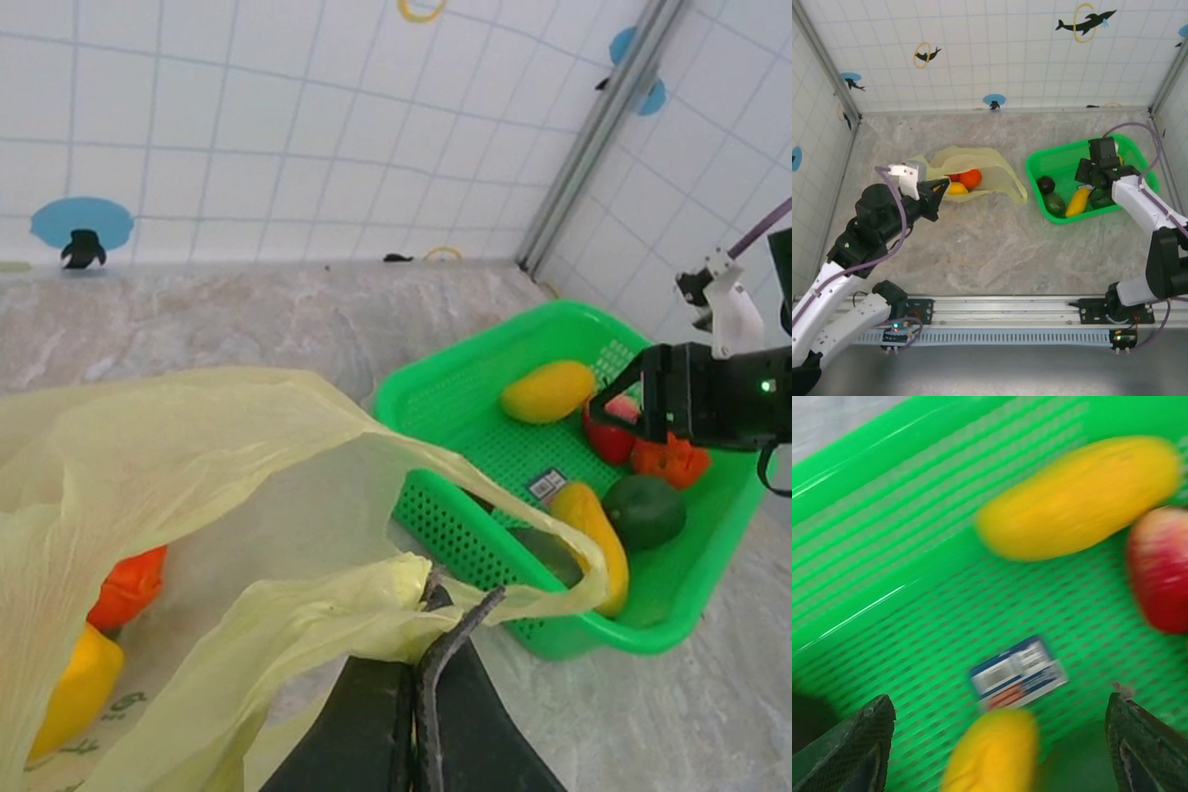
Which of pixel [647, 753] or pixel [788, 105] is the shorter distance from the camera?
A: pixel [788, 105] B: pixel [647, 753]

B

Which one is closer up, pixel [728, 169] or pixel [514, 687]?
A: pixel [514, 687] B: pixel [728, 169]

A

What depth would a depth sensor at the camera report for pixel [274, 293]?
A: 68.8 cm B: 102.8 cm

A

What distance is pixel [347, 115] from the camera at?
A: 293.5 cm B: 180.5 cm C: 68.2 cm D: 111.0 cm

C

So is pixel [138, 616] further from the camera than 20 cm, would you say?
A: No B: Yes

B

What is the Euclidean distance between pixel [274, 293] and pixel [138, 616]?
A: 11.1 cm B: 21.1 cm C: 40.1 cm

C

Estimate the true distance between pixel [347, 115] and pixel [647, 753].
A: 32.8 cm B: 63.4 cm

B

